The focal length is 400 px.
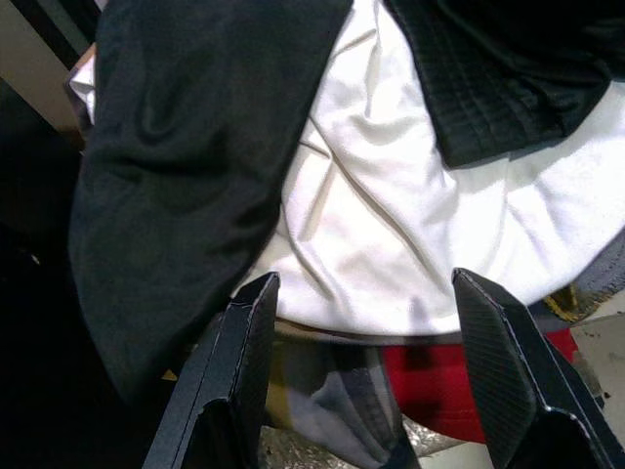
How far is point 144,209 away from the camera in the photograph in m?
0.18

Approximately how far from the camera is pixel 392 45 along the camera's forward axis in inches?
6.68

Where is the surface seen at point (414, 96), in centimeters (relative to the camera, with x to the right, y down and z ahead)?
(4.1, -5.8, 16.5)

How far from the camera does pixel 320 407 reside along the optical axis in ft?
0.59

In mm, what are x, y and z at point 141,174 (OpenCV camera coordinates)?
(-78, -28, 179)

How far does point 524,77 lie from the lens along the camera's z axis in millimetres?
165

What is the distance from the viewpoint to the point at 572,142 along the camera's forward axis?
16.2 cm

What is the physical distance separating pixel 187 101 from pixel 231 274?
7.4cm

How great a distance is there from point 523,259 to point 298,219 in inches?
3.52

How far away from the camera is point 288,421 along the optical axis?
0.613ft

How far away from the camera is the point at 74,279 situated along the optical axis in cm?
18.3

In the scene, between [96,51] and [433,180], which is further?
[96,51]

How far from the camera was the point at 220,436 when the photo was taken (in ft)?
0.23

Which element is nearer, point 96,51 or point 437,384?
point 437,384

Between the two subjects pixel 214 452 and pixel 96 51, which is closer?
pixel 214 452

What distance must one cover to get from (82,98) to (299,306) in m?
0.23

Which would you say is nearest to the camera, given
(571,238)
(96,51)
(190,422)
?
(190,422)

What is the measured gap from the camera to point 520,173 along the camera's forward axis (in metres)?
0.16

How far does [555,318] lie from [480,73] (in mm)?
106

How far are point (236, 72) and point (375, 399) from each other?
0.15m

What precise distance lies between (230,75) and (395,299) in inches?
4.39

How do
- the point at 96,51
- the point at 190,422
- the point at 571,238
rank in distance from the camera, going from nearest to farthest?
1. the point at 190,422
2. the point at 571,238
3. the point at 96,51

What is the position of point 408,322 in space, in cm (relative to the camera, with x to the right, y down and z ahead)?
(3.7, 3.4, 15.7)
